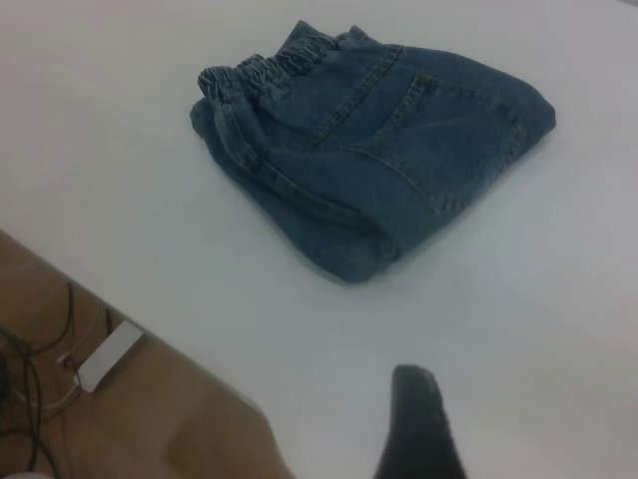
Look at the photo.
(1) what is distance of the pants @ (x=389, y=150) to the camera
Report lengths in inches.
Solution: approximately 19.6 in
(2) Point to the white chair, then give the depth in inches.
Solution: not in the image
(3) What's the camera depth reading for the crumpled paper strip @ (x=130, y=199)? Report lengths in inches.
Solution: no crumpled paper strip visible
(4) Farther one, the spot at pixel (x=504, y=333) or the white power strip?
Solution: the white power strip
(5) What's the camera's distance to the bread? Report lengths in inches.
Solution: not in frame
